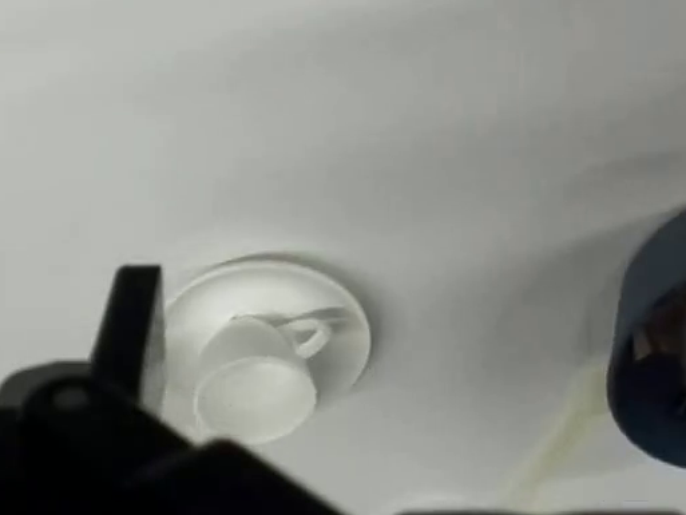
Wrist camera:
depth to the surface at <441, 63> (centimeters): 45.1
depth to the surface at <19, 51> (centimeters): 42.3
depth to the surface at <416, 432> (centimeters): 61.8
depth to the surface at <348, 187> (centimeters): 49.1
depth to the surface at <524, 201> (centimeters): 50.9
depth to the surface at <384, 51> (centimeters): 44.4
